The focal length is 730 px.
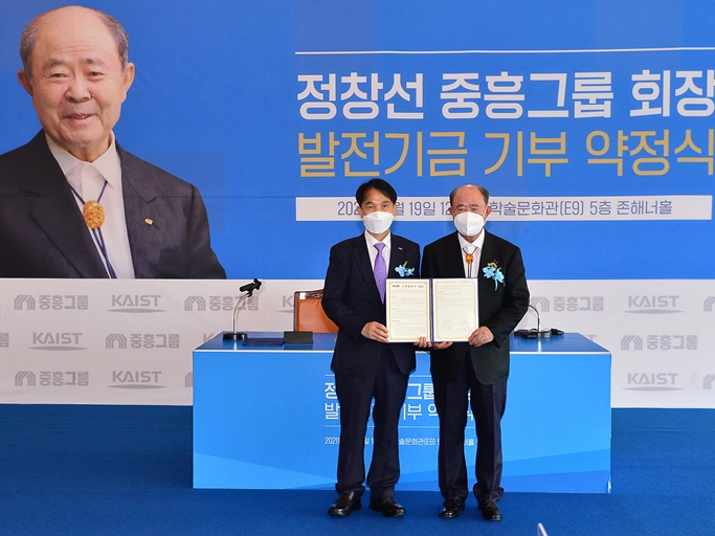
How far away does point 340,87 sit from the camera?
553cm

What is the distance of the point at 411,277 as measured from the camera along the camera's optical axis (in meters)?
3.20

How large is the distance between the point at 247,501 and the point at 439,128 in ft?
10.5

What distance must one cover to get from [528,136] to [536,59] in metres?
0.58

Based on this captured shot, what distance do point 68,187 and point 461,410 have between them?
150 inches

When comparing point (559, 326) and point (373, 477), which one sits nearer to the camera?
point (373, 477)

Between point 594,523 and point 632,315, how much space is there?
8.73ft

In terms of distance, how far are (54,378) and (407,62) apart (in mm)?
3665

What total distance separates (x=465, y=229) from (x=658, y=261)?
2.92 meters

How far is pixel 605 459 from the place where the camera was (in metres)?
3.56

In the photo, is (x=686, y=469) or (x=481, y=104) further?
(x=481, y=104)

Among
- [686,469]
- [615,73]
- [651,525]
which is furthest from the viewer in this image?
[615,73]

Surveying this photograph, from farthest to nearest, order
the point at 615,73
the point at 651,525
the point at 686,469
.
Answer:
the point at 615,73, the point at 686,469, the point at 651,525

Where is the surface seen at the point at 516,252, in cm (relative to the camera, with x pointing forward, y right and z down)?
(321, 70, -7)

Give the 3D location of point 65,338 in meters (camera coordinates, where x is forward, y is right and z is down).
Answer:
(5.65, -2.29, 0.55)

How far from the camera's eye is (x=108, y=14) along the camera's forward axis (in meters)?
5.59

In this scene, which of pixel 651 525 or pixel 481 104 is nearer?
pixel 651 525

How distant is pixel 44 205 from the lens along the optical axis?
5590 millimetres

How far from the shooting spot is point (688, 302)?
547 centimetres

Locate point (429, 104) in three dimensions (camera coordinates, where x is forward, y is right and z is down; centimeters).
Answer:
(550, 55, -124)

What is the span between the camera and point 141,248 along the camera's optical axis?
562cm

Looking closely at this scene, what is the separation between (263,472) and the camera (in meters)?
3.63

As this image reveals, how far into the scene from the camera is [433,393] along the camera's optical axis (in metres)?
3.39
